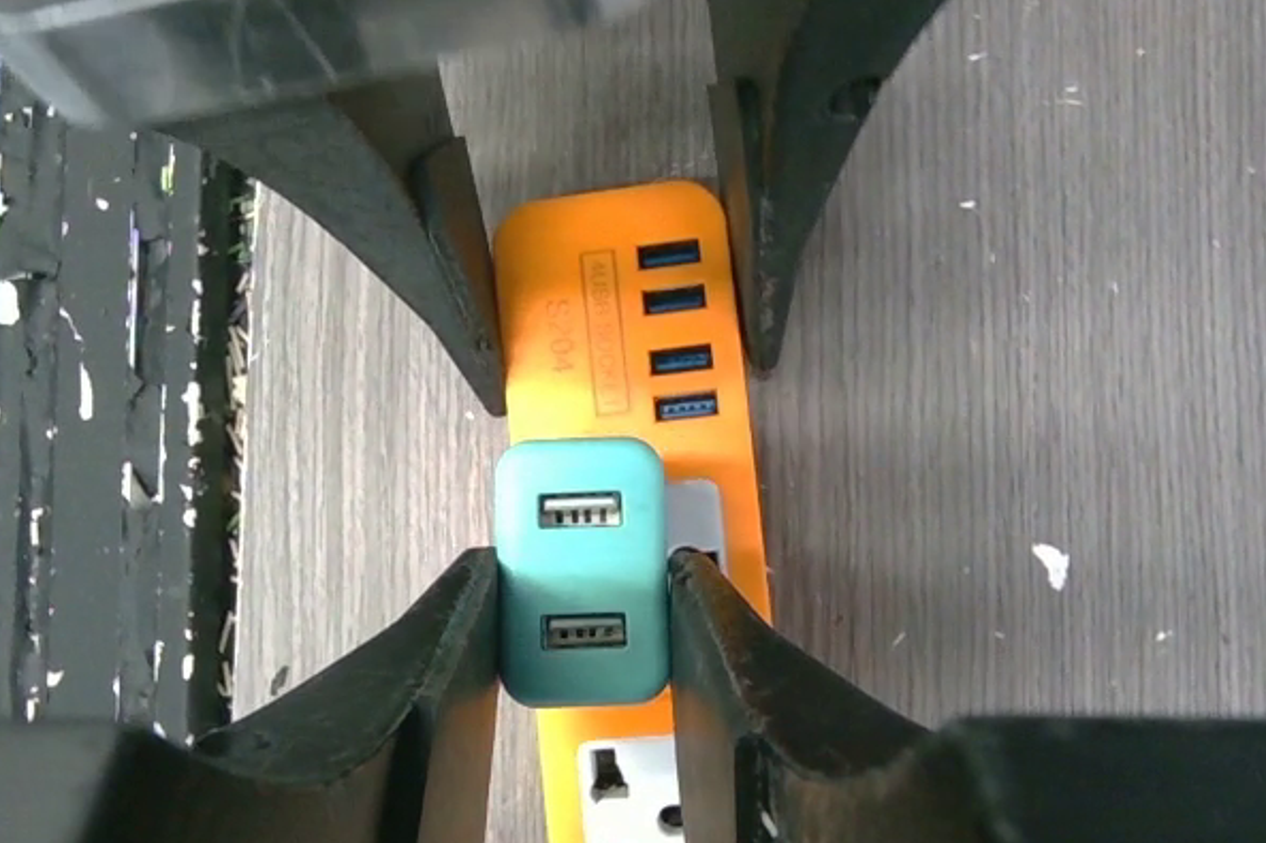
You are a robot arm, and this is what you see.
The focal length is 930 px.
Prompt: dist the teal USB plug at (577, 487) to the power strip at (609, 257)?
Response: 2.7 inches

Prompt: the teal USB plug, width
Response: 0.9 inches

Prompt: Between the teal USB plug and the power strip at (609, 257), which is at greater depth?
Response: The power strip

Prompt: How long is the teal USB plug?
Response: 1.5 inches

